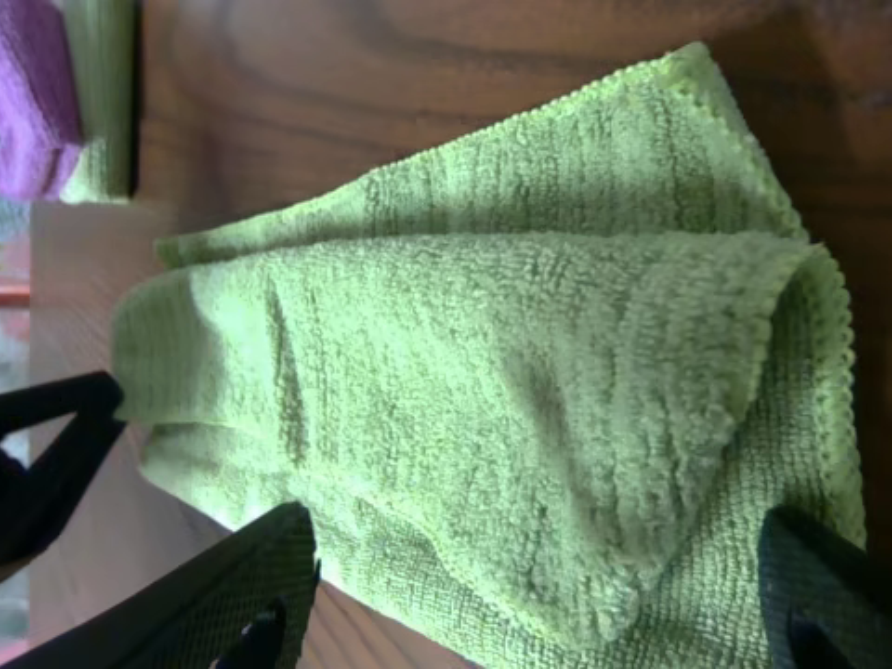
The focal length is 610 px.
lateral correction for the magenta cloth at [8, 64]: Left.
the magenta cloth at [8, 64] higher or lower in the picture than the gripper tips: Higher.
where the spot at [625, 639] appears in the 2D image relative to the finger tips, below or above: Below.
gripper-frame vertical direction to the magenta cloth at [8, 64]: Up.
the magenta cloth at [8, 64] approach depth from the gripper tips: 281 mm.
